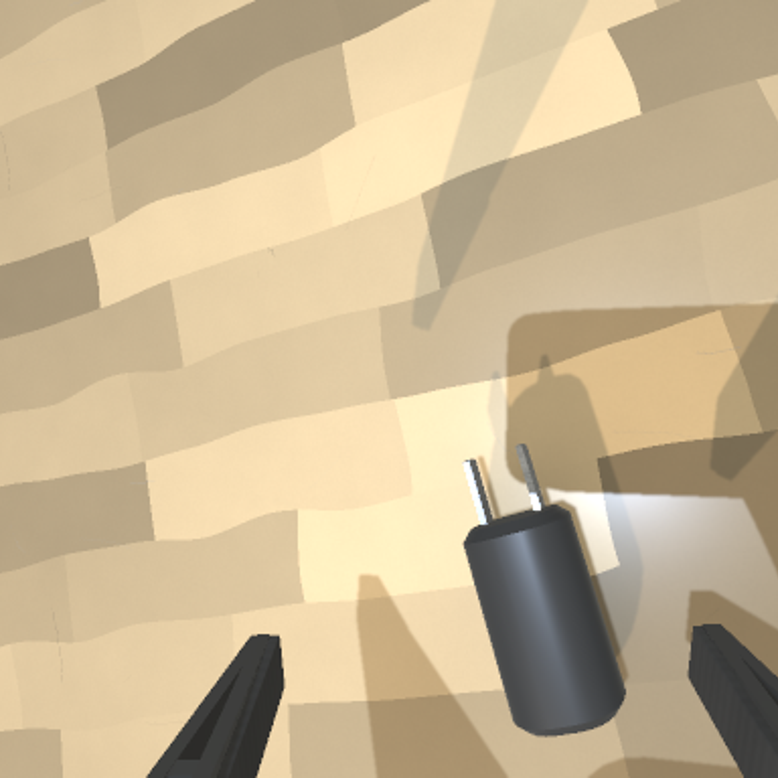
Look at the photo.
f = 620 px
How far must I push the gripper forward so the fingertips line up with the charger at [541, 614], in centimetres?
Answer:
1.2 cm
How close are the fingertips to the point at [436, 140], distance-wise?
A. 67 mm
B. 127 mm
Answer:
B.
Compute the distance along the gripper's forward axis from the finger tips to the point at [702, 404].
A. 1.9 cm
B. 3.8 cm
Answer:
B.
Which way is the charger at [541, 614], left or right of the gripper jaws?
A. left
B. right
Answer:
B.
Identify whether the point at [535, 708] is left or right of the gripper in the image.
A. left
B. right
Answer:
B.
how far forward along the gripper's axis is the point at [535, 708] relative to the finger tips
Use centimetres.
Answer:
0.7 cm
